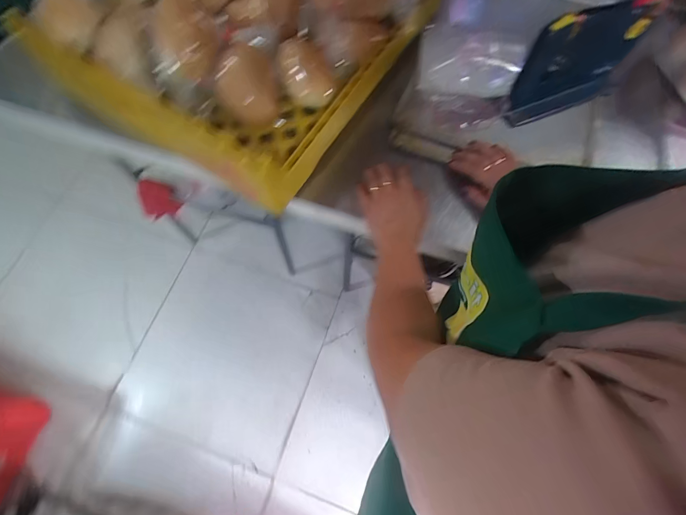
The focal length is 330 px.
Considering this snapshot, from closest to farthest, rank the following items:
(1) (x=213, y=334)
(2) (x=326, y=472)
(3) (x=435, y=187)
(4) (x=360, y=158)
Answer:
(3) (x=435, y=187)
(4) (x=360, y=158)
(2) (x=326, y=472)
(1) (x=213, y=334)

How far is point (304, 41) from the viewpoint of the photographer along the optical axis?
1.697 ft

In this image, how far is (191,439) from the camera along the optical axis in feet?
3.296

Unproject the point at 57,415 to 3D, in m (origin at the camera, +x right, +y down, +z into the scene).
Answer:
(-0.919, 0.507, 1.066)

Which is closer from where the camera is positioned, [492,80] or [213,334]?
[492,80]

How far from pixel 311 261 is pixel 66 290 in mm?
886

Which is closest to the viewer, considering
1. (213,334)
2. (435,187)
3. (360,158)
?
(435,187)

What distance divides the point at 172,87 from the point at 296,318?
2.671ft

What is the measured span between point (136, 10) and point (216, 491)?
1.151 metres

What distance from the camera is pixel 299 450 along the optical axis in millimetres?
1028

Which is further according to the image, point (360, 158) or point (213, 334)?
point (213, 334)

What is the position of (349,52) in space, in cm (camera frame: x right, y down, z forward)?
(1.0, -33.1, 53.7)

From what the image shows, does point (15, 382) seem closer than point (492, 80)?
No

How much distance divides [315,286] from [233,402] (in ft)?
1.491

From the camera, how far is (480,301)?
0.269 meters

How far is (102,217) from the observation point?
1.212 meters

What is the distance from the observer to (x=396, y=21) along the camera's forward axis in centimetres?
54.6

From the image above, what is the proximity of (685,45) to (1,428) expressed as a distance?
163.9 centimetres

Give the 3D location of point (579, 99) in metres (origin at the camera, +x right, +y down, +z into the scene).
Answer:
(0.415, -0.276, 0.580)

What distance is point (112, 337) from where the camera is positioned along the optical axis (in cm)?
119.7

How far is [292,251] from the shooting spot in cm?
124.4

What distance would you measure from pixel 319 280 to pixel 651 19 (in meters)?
0.994

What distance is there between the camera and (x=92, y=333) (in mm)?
1172
